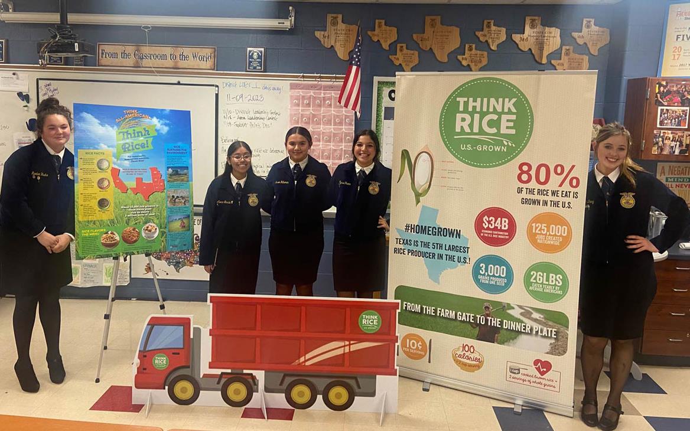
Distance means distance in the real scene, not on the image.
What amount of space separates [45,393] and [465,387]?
2460 mm

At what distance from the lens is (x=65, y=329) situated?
4.02 m

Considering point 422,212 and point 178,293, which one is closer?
point 422,212

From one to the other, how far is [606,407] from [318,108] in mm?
3047

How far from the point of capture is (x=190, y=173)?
3260 mm

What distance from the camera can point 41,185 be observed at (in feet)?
9.89

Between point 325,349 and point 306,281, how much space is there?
2.73 ft

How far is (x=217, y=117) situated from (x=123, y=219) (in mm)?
1694

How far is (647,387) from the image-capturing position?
3336 millimetres

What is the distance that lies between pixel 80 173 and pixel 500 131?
7.72 ft

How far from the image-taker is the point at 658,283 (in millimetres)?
3555

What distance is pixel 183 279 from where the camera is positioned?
478cm

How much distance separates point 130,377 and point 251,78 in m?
2.55

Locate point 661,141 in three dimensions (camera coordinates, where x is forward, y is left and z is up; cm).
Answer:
(396, -239, 56)

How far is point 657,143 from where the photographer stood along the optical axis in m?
3.96

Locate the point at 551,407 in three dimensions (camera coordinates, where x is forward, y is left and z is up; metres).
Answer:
(2.93, -1.15, -1.07)

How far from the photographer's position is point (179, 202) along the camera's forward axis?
3.26 m

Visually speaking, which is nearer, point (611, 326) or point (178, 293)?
point (611, 326)

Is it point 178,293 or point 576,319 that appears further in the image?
point 178,293

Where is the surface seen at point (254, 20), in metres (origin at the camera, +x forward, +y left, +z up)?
(4.36, 0.76, 1.62)

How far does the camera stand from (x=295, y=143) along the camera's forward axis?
11.3 feet
